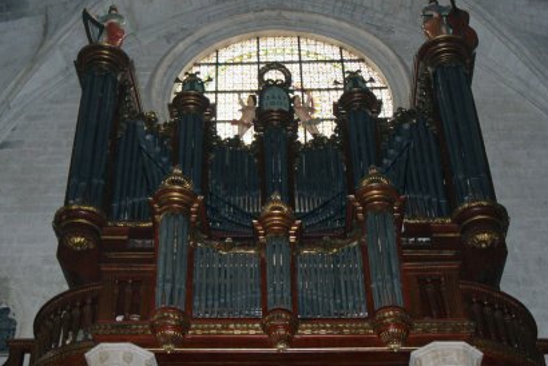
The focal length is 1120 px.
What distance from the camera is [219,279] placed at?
35.6 ft

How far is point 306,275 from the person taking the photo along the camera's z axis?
1090 centimetres

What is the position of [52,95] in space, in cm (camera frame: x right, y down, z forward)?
(-347, -137, 1758)

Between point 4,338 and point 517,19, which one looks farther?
point 517,19

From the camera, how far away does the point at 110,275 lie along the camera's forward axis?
10.9 meters

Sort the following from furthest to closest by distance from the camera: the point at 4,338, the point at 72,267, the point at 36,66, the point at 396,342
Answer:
the point at 36,66 > the point at 4,338 > the point at 72,267 > the point at 396,342

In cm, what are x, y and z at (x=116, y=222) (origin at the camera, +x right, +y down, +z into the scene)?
(-170, 43, 1212)

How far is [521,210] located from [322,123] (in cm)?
347

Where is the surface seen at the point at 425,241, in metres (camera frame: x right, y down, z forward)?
(1.61, 0.62, 11.96)

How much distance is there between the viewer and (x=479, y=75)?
17.8 meters

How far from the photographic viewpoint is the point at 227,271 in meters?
10.9

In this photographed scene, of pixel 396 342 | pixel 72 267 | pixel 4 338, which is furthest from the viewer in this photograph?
pixel 4 338

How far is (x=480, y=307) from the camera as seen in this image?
11.0 metres

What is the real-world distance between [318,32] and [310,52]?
393mm

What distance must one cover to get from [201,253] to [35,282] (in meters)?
4.38

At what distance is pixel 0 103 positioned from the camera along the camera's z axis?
17.0m

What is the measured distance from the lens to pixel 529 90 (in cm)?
1745

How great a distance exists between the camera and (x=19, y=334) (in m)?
14.1

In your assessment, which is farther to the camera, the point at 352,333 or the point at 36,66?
the point at 36,66

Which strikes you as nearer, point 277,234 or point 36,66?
point 277,234

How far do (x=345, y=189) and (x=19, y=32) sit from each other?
23.6 ft

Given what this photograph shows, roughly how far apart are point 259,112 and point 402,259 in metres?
4.03

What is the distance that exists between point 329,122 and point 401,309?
24.3ft
